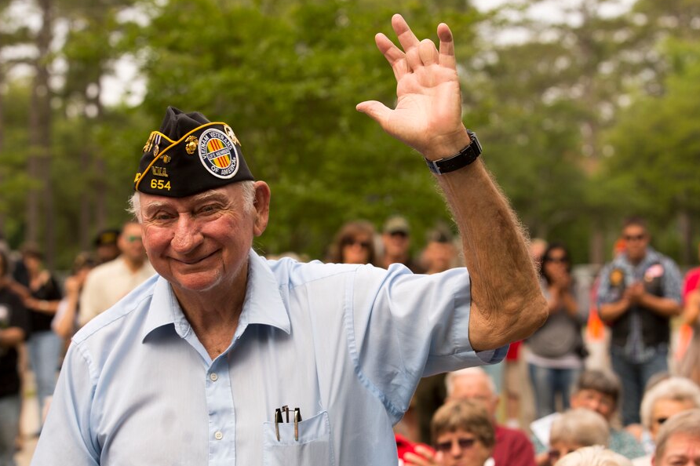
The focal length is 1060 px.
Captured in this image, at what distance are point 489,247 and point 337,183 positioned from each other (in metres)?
9.81

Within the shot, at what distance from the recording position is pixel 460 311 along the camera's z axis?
2.27 m

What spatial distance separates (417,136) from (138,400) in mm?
866

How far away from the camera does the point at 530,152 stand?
139 ft

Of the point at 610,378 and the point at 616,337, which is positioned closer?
the point at 610,378

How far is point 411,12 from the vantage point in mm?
12365

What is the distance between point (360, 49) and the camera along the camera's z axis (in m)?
11.7

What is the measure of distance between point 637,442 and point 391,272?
4.32m

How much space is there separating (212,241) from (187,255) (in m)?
0.06

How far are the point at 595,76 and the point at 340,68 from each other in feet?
135

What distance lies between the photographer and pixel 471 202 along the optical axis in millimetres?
2172

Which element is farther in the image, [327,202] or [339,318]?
[327,202]

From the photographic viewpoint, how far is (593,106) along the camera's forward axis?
50.5 metres

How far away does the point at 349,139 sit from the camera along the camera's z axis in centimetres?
1182

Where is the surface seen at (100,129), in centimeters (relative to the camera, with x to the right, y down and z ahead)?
(-290, -121, 1241)

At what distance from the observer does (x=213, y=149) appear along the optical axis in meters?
2.44

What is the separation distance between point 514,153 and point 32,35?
716 inches

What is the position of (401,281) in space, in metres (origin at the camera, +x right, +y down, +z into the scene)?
(0.12, 0.11, 2.40)

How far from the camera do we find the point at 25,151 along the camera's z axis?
77.0 feet

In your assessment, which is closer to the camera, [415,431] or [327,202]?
[415,431]

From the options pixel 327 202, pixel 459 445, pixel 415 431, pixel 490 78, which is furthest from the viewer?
pixel 490 78

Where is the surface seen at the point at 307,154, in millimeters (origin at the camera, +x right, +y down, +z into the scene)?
(-486, -898, 12059)

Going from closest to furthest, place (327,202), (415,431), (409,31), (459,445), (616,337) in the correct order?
(409,31), (459,445), (415,431), (616,337), (327,202)
